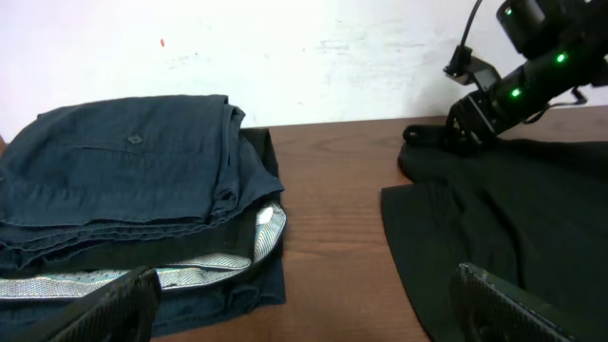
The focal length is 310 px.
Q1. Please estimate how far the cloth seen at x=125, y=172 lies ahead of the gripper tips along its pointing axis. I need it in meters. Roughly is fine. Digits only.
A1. 0.19

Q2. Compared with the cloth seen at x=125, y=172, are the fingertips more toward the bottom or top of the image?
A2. bottom

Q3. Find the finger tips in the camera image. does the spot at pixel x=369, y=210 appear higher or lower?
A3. higher

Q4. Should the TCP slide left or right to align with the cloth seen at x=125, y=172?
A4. left

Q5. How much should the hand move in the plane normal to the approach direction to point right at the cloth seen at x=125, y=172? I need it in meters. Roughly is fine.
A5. left by 0.17, then down by 0.06

